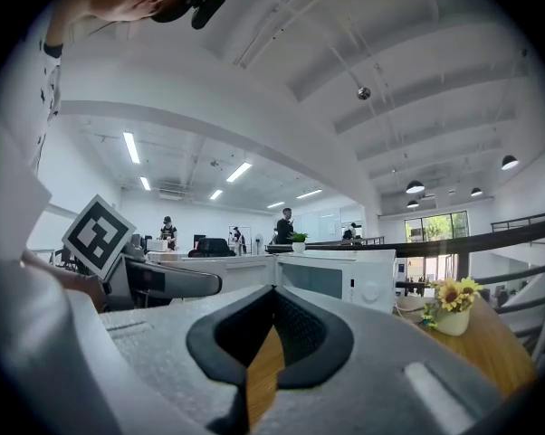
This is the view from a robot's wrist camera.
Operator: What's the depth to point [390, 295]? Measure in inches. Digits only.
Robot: 9
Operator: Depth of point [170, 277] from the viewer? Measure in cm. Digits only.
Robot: 12
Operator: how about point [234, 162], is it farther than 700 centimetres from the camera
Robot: nope
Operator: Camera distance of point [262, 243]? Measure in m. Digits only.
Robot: 5.69
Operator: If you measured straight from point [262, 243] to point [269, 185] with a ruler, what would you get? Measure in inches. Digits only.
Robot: 95
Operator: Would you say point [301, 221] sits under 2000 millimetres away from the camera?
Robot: nope
